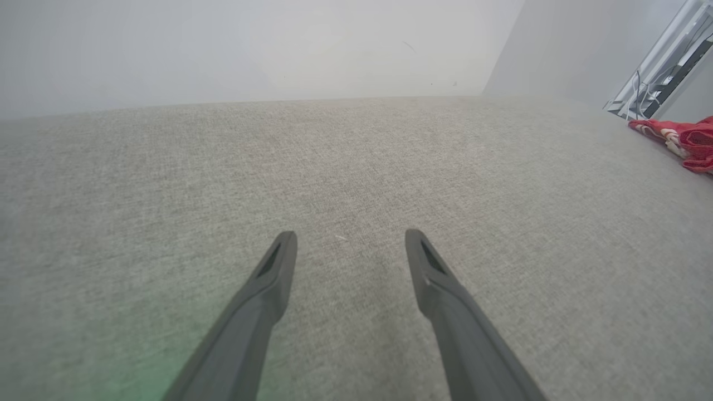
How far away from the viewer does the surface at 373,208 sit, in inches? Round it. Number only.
6
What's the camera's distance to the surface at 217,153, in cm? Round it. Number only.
17
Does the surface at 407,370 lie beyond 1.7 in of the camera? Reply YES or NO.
YES
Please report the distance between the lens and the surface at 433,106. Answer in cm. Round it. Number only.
30
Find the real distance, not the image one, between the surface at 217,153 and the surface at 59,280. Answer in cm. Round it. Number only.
10
